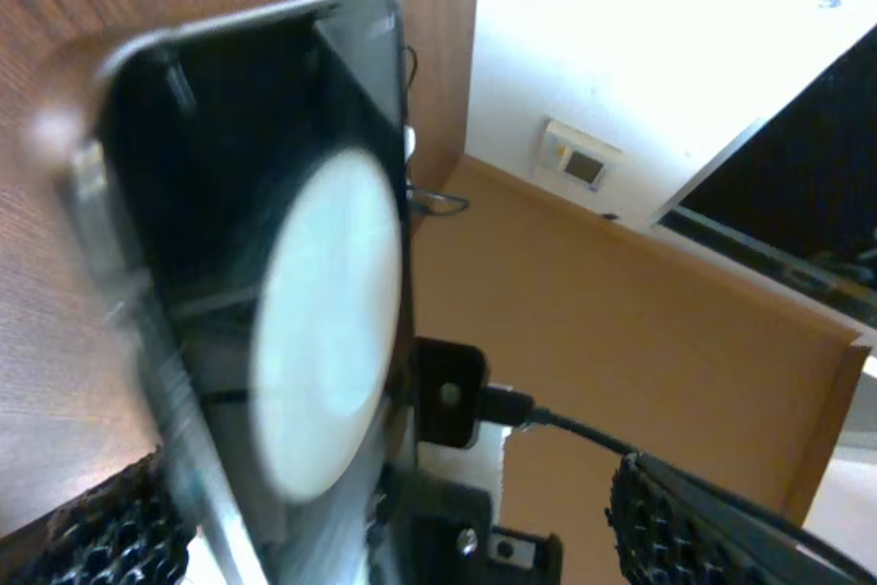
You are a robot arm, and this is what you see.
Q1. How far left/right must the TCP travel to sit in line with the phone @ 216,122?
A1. 0.018 m left, approximately.

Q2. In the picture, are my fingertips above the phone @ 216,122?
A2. No.

